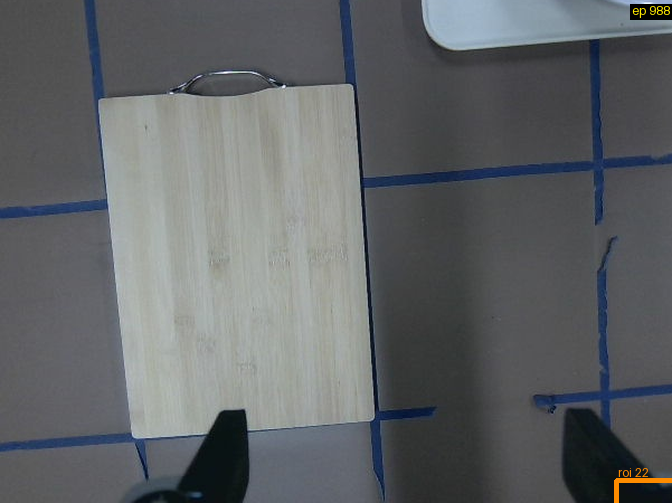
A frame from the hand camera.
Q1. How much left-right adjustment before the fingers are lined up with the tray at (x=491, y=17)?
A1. 0.113 m to the right

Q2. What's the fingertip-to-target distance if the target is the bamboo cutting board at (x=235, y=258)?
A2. around 0.372 m

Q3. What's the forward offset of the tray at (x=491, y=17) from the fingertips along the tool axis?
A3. around 0.361 m

